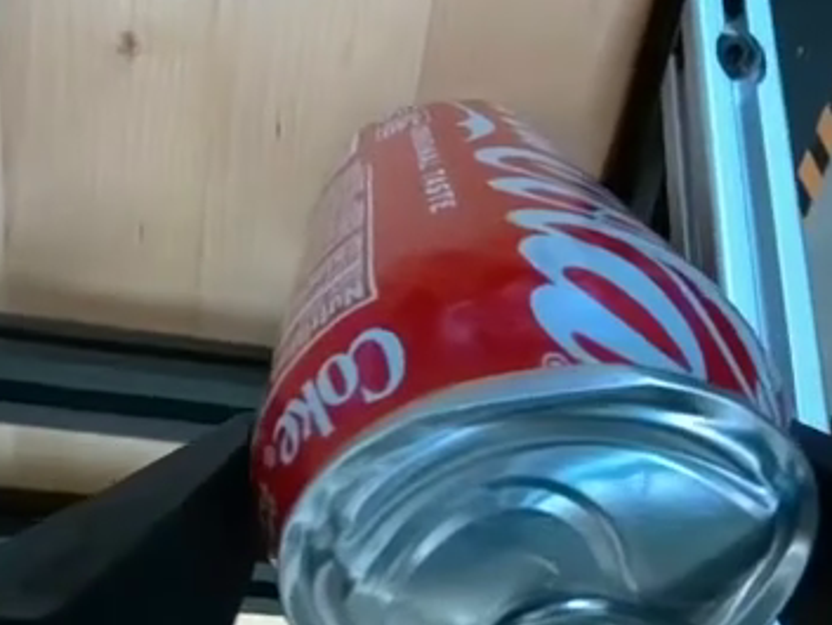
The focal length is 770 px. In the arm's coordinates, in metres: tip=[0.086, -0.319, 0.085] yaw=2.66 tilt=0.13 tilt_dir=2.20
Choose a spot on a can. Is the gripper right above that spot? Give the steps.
Can: pixel (536, 484)
Where the gripper would land: (494, 445)
Error right in the image ≈ -0.002 m
Error up in the image ≈ 0.014 m, ignoring height (the point only appears below the landing spot because of the viewpoint)
Image right, in the arm's axes = (cos(yaw), sin(yaw)) = (cos(2.66), sin(2.66)) = (-0.886, 0.463)
Image up, in the arm's axes = (-sin(yaw), cos(yaw)) = (-0.463, -0.886)
Move = error right · image right + error up · image up = -0.002 · (-0.886, 0.463) + 0.014 · (-0.463, -0.886) = (-0.005, -0.013) m
Target = tip + move = (0.086, -0.319) + (-0.005, -0.013) = (0.081, -0.332) m
Length of the move = √((-0.005)² + (-0.013)²) = 0.014 m
Lined up (within 0.02 m)? 0.014 < 0.02, so yes
